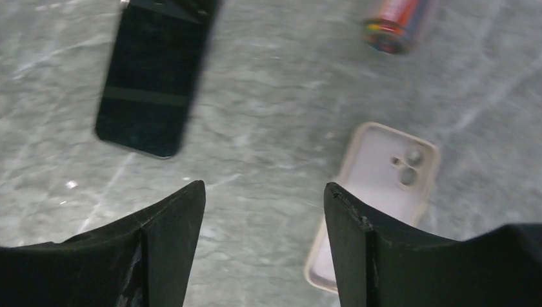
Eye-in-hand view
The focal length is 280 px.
Comparing the spot at 111,285 with the spot at 321,141, the nearer to the camera is the spot at 111,285.
The spot at 442,139 sits 246 mm from the camera.
The spot at 470,37 lies at roughly 238 mm from the camera.
